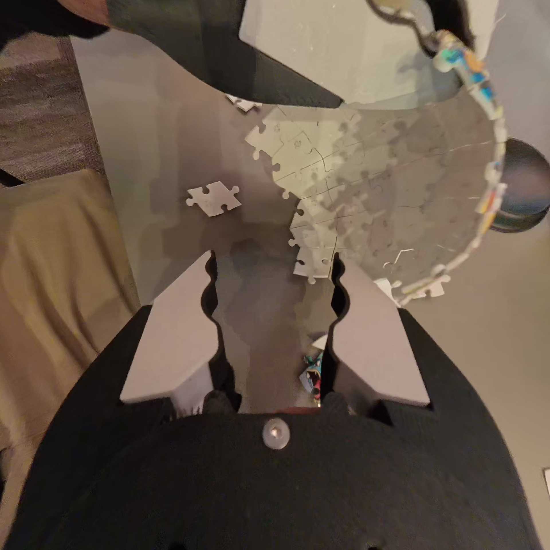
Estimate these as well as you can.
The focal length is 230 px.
Estimate the camera's range to the point at 170,153.
191 mm.
Let me know the depth of the point at 94,31.
110 mm from the camera.
Guess how far the point at 232,304 is from the lens.
Close to 172 mm.
